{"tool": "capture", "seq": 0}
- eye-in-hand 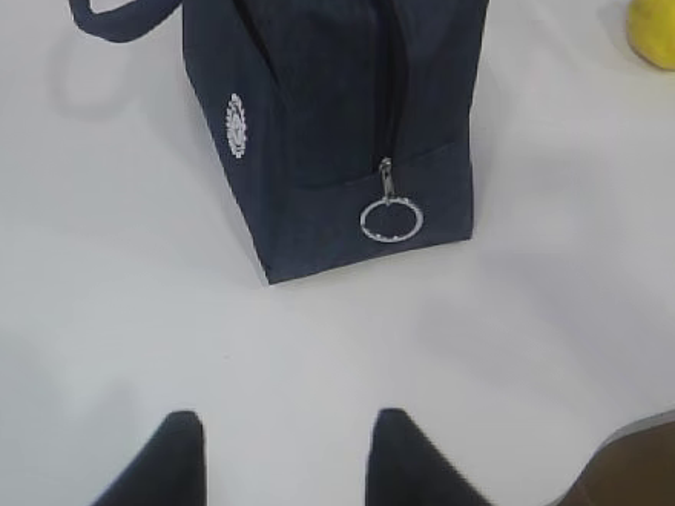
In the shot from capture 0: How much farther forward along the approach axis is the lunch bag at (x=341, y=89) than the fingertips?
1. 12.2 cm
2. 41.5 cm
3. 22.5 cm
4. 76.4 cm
3. 22.5 cm
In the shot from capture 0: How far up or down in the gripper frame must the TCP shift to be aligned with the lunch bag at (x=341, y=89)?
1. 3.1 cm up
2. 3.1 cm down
1. 3.1 cm up
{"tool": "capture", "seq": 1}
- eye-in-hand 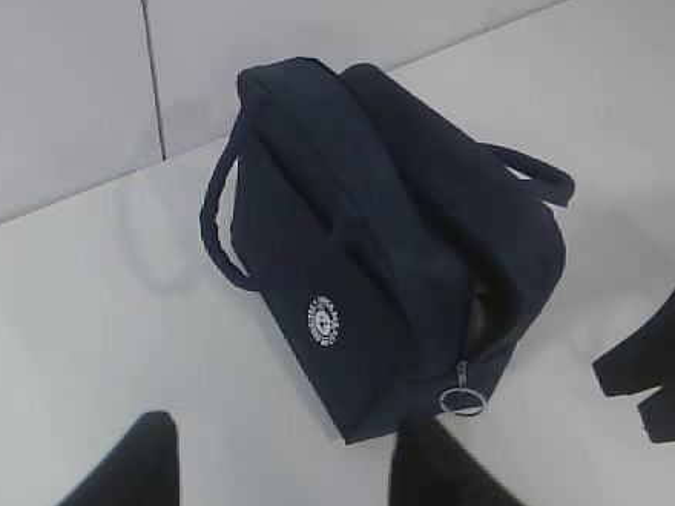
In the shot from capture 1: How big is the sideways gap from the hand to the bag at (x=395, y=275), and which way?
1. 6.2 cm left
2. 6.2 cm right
2. 6.2 cm right
